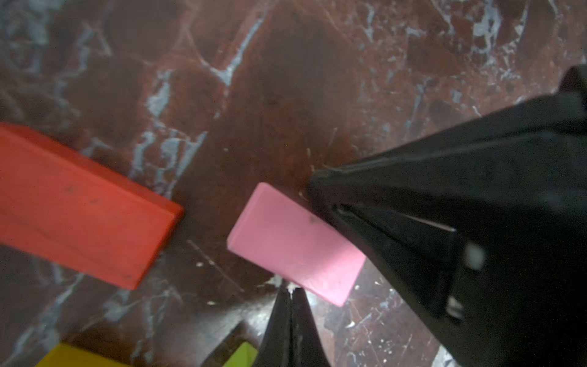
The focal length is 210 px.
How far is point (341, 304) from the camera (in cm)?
9.7
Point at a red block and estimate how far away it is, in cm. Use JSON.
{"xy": [78, 216], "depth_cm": 6.8}
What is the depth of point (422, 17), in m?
0.115
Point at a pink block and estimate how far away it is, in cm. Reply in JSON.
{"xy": [278, 235], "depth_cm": 8.7}
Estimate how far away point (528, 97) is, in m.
0.144
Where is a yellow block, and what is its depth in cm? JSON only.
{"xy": [66, 356], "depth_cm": 7.8}
